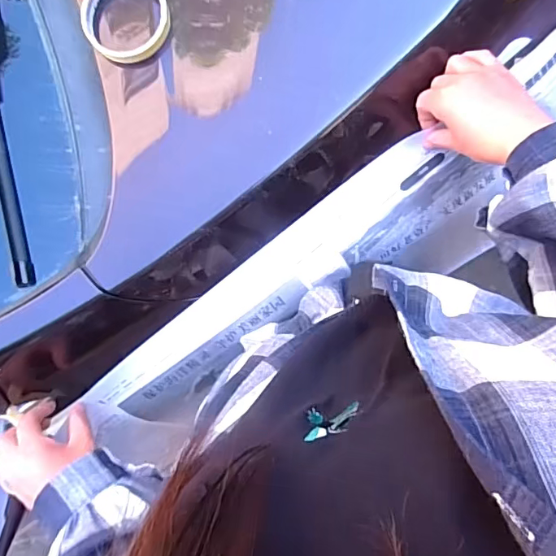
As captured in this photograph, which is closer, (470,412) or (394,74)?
(470,412)

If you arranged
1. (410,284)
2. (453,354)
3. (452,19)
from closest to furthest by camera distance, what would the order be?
1. (453,354)
2. (410,284)
3. (452,19)

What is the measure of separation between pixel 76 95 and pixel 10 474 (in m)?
0.40

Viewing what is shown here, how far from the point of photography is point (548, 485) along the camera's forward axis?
0.18m

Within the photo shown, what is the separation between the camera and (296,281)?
542 mm

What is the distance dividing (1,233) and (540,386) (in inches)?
19.45

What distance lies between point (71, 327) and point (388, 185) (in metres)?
0.40

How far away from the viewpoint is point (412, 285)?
369 millimetres

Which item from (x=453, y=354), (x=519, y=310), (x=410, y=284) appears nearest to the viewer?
(x=453, y=354)

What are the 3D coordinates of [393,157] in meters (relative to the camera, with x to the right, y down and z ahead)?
(0.124, -0.129, 0.521)

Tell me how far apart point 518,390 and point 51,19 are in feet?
1.98

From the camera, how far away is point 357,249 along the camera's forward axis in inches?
21.38

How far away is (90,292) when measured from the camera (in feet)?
1.64

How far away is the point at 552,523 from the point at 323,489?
88mm

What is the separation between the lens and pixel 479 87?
0.43 metres

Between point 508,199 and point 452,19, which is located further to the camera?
point 452,19

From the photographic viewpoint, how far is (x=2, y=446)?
49.9cm

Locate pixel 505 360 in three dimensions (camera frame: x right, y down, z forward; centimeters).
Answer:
(11.9, 4.3, 25.4)

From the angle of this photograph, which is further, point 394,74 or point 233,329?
point 233,329

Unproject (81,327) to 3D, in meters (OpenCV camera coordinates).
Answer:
(-0.234, 0.060, 0.598)

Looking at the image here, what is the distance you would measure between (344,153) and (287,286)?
15.5 cm

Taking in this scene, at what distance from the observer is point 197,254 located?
61.1 cm

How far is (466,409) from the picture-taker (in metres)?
0.21
